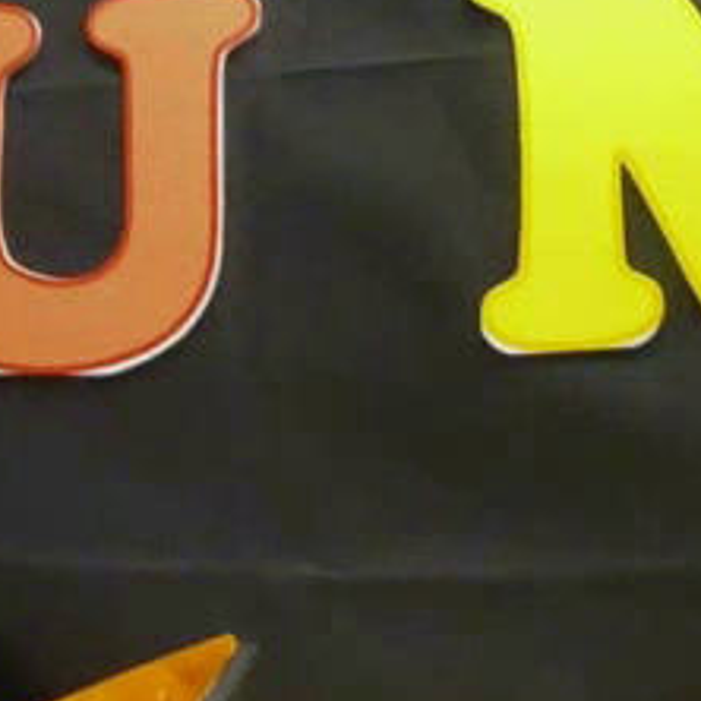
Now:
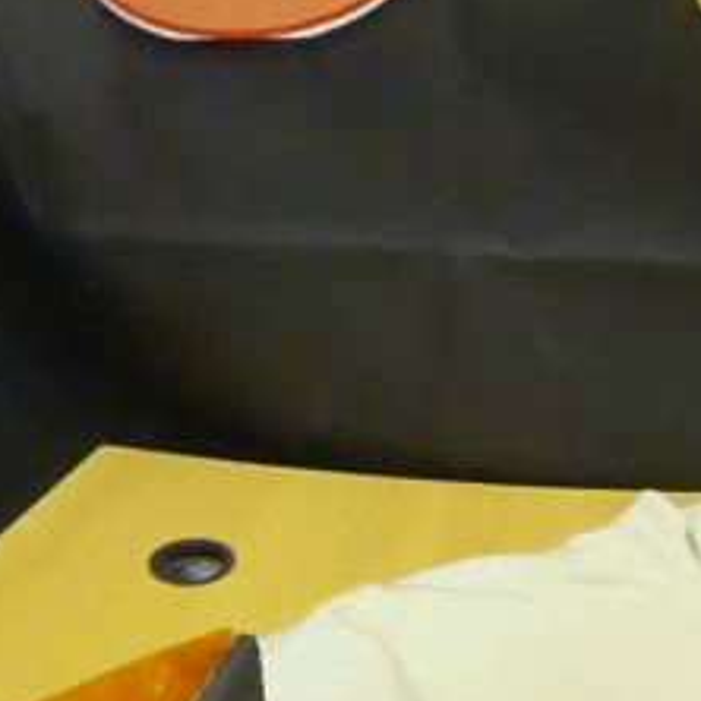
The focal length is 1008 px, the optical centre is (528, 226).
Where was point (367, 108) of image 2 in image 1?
[172, 442]
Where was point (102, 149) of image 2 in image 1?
out of view
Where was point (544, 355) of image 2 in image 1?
[365, 667]
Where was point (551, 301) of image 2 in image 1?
[364, 618]
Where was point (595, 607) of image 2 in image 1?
out of view
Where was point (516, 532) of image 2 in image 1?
out of view
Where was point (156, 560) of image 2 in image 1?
out of view
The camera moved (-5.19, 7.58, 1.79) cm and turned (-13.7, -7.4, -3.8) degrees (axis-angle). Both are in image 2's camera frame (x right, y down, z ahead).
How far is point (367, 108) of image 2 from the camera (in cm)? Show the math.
In image 1: (172, 442)
Lens distortion: too large to triangulate
Depth by eye ≈ 64.0 cm
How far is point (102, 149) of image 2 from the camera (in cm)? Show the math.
In image 1: out of view, so can't triangulate
Depth by eye ≈ 65.9 cm
